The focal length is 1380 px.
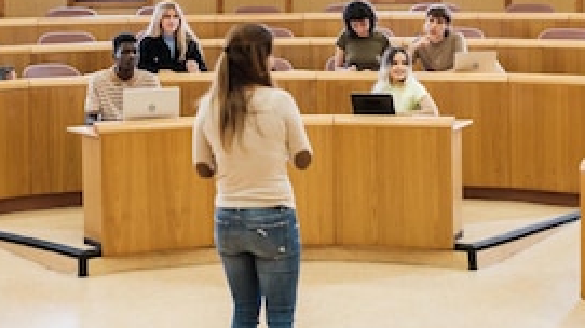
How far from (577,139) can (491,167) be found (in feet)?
2.07

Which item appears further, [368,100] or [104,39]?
[104,39]

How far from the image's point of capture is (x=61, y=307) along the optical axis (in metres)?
6.90

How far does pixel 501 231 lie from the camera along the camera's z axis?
8605 mm

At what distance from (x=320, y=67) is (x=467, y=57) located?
1.97 metres

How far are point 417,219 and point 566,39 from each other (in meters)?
3.92

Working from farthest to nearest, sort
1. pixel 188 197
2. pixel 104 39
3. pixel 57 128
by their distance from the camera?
pixel 104 39
pixel 57 128
pixel 188 197

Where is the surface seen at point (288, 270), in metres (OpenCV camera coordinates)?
(-0.02, 0.37, 4.79)

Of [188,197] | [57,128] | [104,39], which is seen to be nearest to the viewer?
[188,197]

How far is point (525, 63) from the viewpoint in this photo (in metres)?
11.0

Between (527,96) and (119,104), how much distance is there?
288cm

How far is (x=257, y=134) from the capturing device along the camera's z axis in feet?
15.5

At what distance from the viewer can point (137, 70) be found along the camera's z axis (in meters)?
8.64

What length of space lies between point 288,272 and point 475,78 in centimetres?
499

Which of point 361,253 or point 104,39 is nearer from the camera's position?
point 361,253

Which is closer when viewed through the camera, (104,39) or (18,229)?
(18,229)

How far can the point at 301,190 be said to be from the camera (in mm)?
7926

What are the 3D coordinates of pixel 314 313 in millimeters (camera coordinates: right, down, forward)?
(104, 732, 6806)

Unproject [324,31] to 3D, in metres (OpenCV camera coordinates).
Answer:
(0.32, -1.29, 13.46)

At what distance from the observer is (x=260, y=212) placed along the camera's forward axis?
15.6 feet

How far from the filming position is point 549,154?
9466 millimetres

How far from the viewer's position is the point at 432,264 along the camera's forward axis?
7836 millimetres

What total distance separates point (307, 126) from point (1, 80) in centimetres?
253
